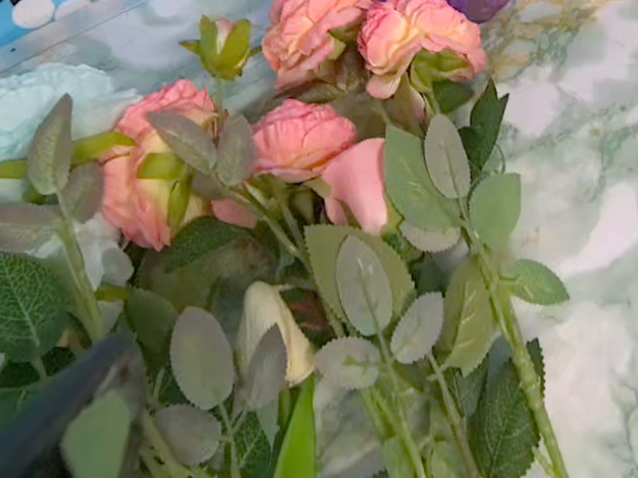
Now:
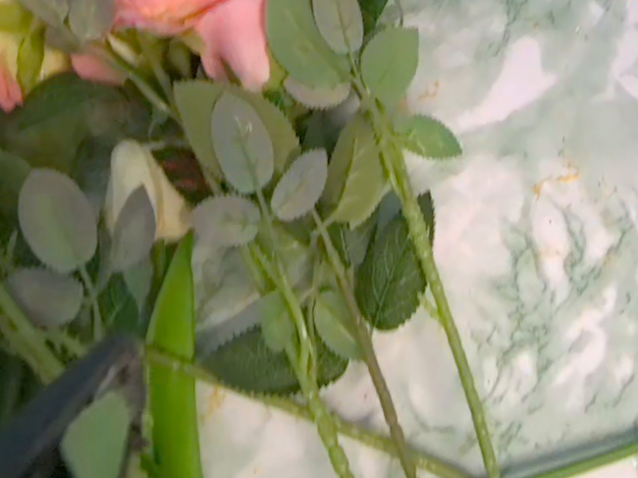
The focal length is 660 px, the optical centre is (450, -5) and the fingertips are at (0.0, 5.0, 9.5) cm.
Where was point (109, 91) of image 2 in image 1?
[242, 235]
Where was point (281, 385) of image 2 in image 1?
out of view
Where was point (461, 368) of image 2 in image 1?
out of view
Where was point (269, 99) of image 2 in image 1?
[387, 242]
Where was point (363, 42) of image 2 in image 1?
[471, 188]
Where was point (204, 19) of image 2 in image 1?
[329, 166]
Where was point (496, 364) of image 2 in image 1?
out of view
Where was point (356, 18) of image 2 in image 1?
[463, 164]
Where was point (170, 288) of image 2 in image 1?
[295, 430]
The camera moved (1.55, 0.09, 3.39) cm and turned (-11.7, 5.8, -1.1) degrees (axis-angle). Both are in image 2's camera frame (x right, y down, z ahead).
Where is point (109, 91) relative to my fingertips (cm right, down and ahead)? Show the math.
In image 1: (242, 235)
Lens distortion: small
With the camera's turn undone = (242, 235) rotated by (11.7, -5.8, 1.1) degrees = (175, 92)
Shift in x = 175 - 109 = 66 px
Pixels from centre = 175 - 450 = -275 px
Depth = (focal length · move right - pixels from centre · move ahead) / shift = (660 · 1.55 - (-275) · 3.39) / 66 = (1023 - (-932.25)) / 66 = 1955.25 / 66 = 29.6 cm
Right of the camera ≈ -15.4 cm
Down from the camera ≈ 4.0 cm
From the fingertips = (right, down, depth) - fingertips = (-15.4, 4.0, 29.6) - (0.0, 5.0, 9.5) = (-15.4, -1.0, 20.1) cm
Would closing now pinch that exact spot? no
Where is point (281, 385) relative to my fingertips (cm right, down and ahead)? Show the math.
In image 1: out of view, so can't triangulate
Estimated depth ≈ 26.7 cm
Right of the camera ≈ -6.9 cm
Down from the camera ≈ 14.8 cm
From the fingertips = (right, down, depth) - fingertips = (-6.9, 14.8, 26.7) - (0.0, 5.0, 9.5) = (-6.9, 9.8, 17.2) cm
Would closing now pinch that exact spot? no
